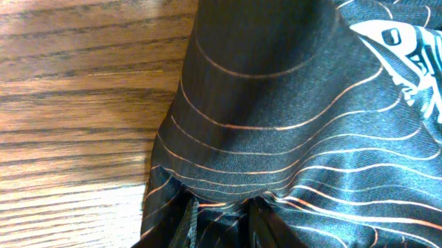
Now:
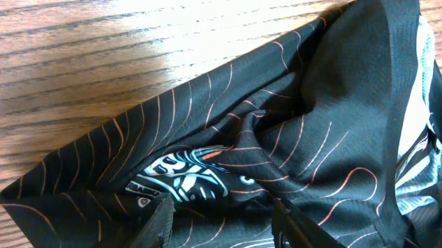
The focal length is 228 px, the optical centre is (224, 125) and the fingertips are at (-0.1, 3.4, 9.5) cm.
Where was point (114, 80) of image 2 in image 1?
[175, 40]
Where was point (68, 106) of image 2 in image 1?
[112, 72]
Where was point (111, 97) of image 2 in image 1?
[168, 63]
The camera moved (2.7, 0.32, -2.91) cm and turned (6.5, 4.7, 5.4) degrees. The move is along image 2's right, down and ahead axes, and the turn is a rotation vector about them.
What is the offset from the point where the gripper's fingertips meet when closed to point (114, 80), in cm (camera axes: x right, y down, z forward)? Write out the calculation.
Match in image 1: (175, 40)
Lens distortion: small
Corrected for the turn = (175, 40) rotated by (-6.5, -4.7, -5.4) degrees = (151, 73)
Shift in x = 151 - 114 = 37 px
Pixels from centre = 151 - 224 = -73 px
Depth = (focal length × move right - pixels from centre × move ahead) / shift = (228 × 2.7 - (-73) × (-2.91)) / 37 = (615.6 - 212.43) / 37 = 403.17 / 37 = 10.9 cm
Right of the camera = (x - centre x) × depth / focal length = (114 - 224) × 10.9 / 228 = -5.3 cm
Down from the camera = (y - centre y) × depth / focal length = (80 - 125) × 10.9 / 228 = -2.2 cm
From the fingertips = (right, down, depth) - fingertips = (-5.3, -2.2, 10.9) - (-0.1, 3.4, 9.5) = (-5.2, -5.6, 1.4) cm
If I closed now, would that point be between the fingertips? no
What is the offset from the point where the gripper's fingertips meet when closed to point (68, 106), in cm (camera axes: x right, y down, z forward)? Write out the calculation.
Match in image 1: (112, 72)
Lens distortion: small, but the shift is too small to rely on once the turn is undone
Estimated depth ≈ 10.5 cm
Right of the camera = (x - centre x) × depth / focal length = (68 - 224) × 10.5 / 228 = -7.2 cm
Down from the camera = (y - centre y) × depth / focal length = (106 - 125) × 10.5 / 228 = -0.9 cm
From the fingertips = (right, down, depth) - fingertips = (-7.2, -0.9, 10.5) - (-0.1, 3.4, 9.5) = (-7.1, -4.3, 1.0) cm
If I closed now, would that point be between the fingertips? no
